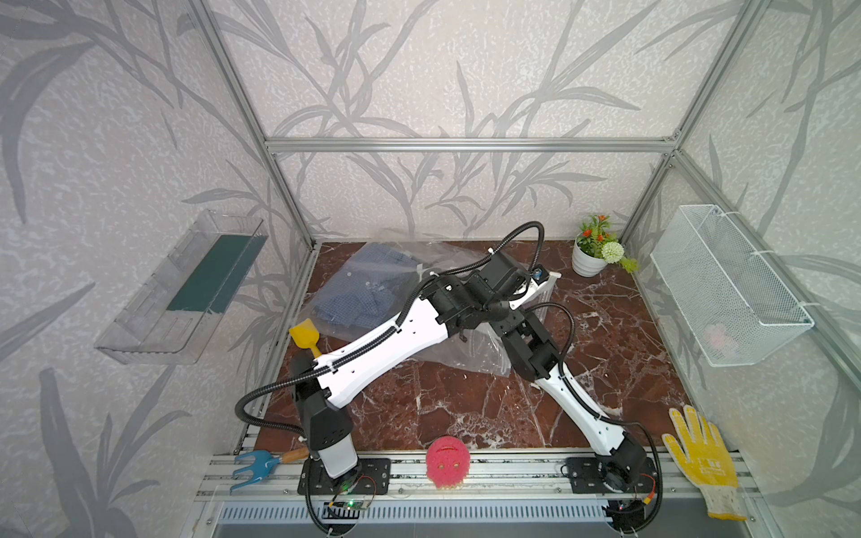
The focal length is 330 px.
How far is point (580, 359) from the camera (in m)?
0.941
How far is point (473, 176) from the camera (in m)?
1.071
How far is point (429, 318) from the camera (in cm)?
46.3
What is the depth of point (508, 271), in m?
0.499
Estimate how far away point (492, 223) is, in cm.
122.0
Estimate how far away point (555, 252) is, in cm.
119.9
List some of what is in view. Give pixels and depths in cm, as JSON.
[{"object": "potted flower plant", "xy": [595, 247], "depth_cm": 102.6}]
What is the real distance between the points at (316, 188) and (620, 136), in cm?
95.7
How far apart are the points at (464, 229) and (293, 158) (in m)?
0.608
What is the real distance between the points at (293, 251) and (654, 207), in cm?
125.5
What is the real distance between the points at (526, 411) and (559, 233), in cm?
69.2
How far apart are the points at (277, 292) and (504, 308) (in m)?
0.819
